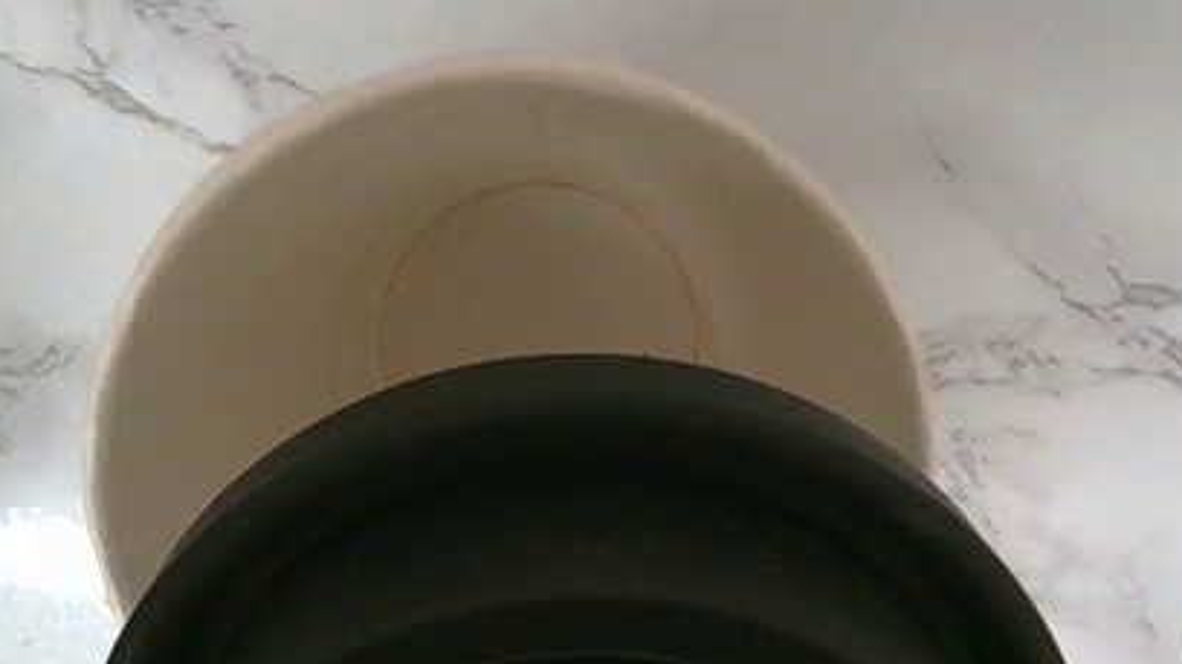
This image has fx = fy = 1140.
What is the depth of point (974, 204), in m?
0.216
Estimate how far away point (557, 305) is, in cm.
22.2
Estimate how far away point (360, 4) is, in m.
0.207
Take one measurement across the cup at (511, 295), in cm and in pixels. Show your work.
Physical size ≈ 7.6 cm
Opposite edges: (98, 370), (857, 233)
Size in the image = √((857 - 98)² + (370 - 233)²) = 771 px
